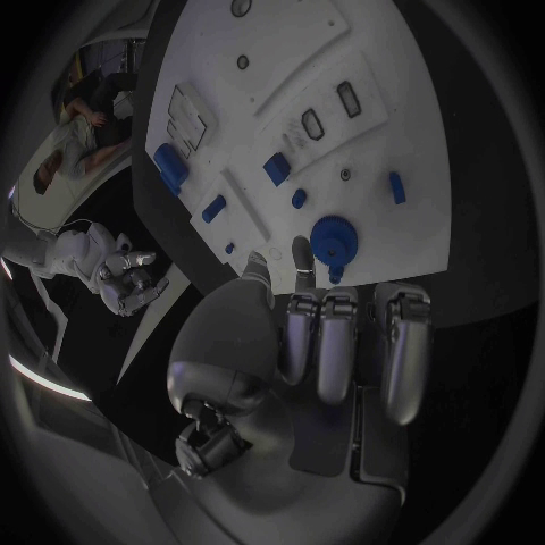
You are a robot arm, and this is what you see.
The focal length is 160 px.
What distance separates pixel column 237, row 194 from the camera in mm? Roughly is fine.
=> 199 millimetres.
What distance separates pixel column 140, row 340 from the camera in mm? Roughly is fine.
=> 927 millimetres.
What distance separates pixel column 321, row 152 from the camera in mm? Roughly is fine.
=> 125 millimetres.
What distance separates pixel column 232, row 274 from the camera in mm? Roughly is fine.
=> 390 millimetres.
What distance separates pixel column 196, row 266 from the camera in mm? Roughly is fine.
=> 464 millimetres.
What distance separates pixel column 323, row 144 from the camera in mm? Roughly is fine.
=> 120 millimetres.
